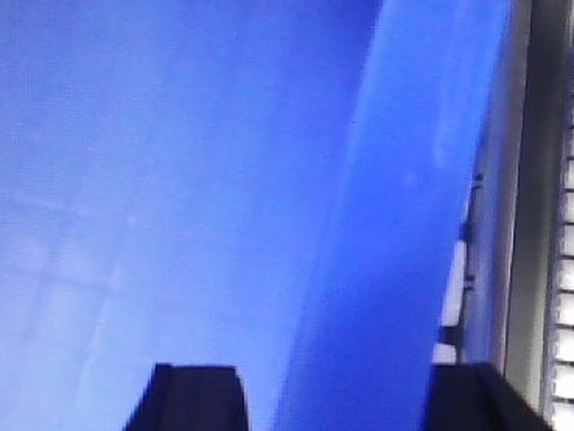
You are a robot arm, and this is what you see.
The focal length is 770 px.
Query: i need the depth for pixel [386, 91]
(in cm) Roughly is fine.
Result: About 12 cm from the camera.
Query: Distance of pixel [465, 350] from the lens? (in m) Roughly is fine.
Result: Somewhere near 0.32 m.
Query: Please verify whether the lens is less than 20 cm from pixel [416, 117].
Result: yes
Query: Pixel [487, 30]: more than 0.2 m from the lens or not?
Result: no
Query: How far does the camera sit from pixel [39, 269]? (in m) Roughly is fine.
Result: Its depth is about 0.25 m.
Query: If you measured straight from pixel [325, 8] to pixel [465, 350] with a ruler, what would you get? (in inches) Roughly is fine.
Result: The distance is about 6 in.
